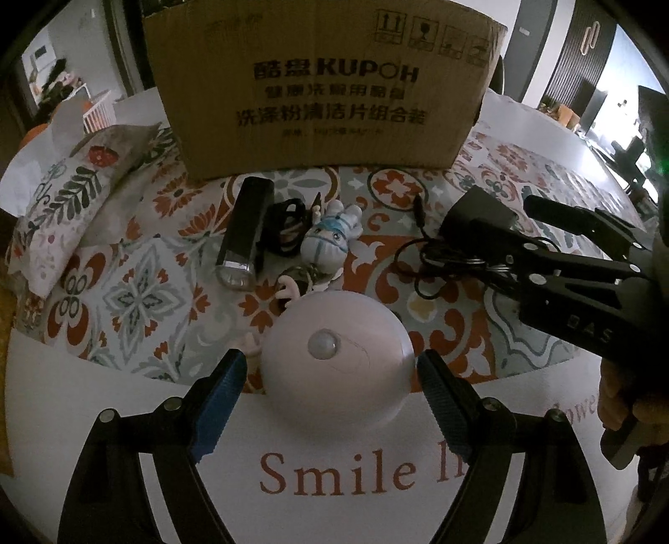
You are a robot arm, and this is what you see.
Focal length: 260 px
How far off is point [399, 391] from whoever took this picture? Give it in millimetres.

96 millimetres

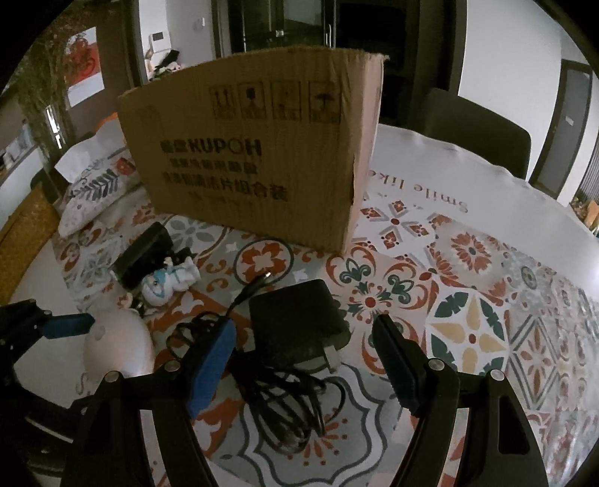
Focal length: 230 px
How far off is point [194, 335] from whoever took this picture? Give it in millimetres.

145 millimetres

